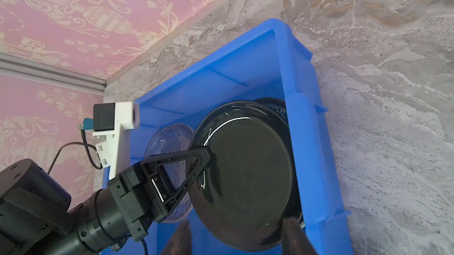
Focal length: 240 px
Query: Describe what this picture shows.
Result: A robot gripper reaches into a plastic bin at the edge of a dark round plate, with a clear round item beside it.
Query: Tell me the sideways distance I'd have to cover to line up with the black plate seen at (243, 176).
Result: It comes to 1cm to the right.
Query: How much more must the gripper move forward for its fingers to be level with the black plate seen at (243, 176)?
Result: 16cm more.
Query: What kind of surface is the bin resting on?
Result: A grey marble-patterned surface
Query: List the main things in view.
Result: Blue bin, black plate, clear round item, robot arm and gripper, pink floral covering
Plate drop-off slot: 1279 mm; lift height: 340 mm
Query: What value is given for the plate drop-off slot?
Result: The plate drop-off slot is given as 1279 mm.
